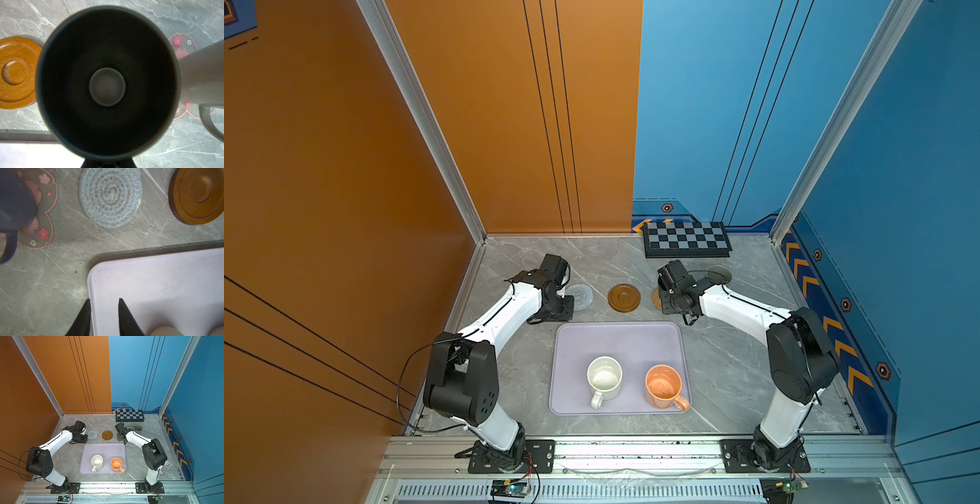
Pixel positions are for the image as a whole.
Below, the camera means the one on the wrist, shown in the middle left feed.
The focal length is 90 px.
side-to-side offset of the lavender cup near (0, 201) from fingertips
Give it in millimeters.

Probably 100 mm to the left.

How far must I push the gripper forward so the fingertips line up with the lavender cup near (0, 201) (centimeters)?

Roughly 4 cm.

